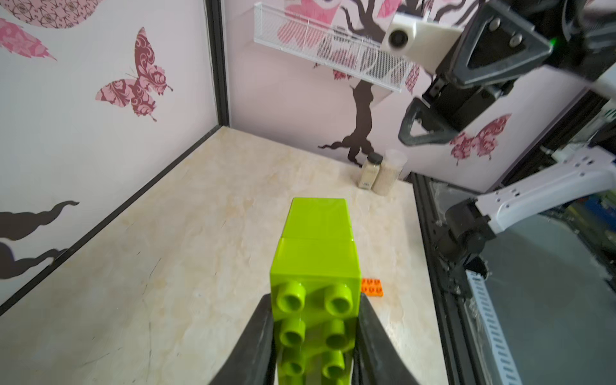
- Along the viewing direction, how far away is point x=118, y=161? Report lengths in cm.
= 48.1
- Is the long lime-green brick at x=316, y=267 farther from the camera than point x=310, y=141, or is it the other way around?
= point x=310, y=141
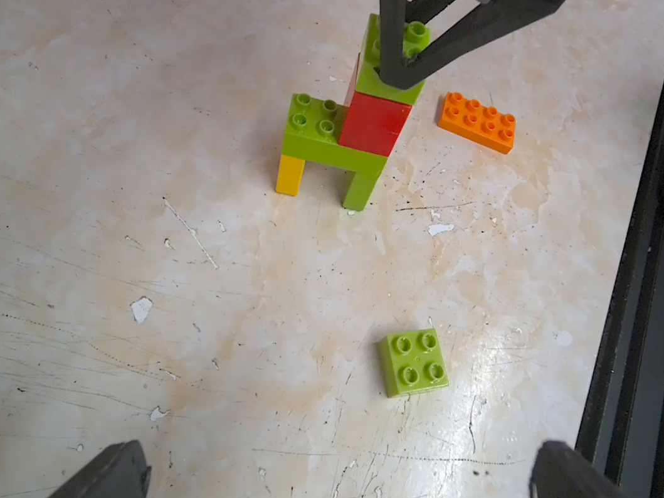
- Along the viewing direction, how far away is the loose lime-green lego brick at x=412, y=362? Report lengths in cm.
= 24.4
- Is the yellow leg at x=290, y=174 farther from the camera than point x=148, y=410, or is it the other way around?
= yellow leg at x=290, y=174
